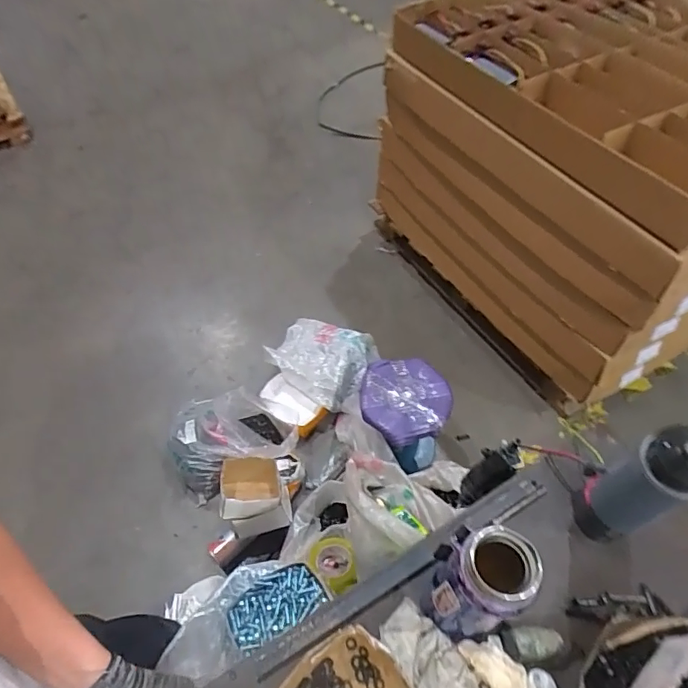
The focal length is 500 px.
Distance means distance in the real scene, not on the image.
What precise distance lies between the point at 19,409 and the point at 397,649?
155.6 cm

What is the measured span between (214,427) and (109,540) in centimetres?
41.4

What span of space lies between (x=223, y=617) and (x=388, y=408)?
1.874ft

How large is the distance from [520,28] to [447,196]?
0.46 m

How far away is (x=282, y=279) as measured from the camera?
1.84 meters

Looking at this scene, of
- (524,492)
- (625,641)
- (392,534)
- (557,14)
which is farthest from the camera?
(557,14)

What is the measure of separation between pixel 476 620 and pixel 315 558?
702 mm

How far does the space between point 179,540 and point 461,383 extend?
0.96 m

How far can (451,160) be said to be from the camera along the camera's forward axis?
152.0 centimetres

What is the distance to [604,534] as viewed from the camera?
0.67m

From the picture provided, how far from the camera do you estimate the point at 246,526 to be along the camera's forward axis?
1.17 meters

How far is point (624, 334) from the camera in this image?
3.892 ft

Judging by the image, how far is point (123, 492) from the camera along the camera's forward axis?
4.574 feet

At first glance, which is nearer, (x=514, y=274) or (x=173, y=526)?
(x=173, y=526)

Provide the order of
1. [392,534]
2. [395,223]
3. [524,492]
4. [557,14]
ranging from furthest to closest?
[395,223] > [557,14] > [392,534] > [524,492]

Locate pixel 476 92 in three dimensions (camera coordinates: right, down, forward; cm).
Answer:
(35.1, -67.1, 137.3)

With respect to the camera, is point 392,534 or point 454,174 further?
point 454,174

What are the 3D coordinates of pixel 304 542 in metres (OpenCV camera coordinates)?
(-0.099, 0.483, 1.187)

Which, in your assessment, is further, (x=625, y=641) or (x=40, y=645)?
(x=625, y=641)

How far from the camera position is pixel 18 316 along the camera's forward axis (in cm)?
174.1

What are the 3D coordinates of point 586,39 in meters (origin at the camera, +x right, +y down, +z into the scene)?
(0.640, -0.807, 1.379)

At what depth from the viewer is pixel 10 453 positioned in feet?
4.88

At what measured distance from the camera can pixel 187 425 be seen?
4.163 ft
